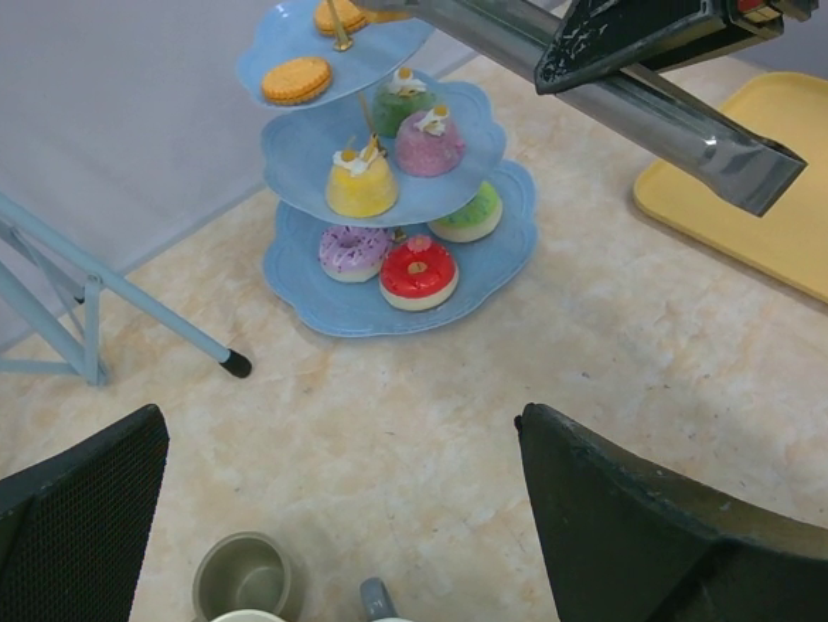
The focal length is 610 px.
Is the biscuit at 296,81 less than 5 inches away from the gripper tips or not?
no
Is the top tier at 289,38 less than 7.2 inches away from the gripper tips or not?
no
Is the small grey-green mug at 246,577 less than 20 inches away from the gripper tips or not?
yes
